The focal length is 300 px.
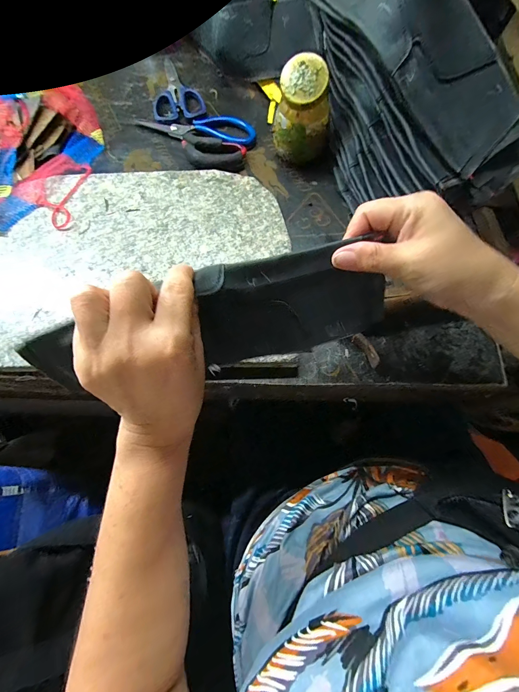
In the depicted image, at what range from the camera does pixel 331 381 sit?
12.22 inches

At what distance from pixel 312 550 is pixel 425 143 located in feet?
1.366

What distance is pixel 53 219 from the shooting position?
14.88 inches

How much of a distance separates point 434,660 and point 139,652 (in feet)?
0.599

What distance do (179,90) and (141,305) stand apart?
1.652 feet

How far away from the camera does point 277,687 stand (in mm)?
180

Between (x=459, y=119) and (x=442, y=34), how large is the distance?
0.234 feet

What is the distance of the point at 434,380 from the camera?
0.307 m

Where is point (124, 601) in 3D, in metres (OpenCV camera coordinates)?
(-0.091, 0.173, 0.202)

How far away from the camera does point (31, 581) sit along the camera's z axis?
28.8 cm

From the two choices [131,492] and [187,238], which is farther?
[187,238]

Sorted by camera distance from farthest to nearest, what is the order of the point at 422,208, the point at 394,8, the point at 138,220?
the point at 138,220
the point at 394,8
the point at 422,208

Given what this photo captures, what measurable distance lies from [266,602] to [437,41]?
0.555 meters

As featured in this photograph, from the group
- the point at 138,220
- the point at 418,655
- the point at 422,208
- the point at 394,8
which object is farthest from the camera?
the point at 138,220

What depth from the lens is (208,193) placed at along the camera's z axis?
38.7 centimetres

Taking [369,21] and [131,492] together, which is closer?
[131,492]

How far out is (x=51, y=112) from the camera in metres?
0.426

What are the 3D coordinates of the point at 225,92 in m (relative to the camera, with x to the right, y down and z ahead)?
(-0.055, -0.417, 0.490)

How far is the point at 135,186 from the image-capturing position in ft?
1.293

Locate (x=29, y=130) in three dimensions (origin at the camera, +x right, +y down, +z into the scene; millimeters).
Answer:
(-320, -300, 416)

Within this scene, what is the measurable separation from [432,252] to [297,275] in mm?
94

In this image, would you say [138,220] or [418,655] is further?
[138,220]

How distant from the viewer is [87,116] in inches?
17.50
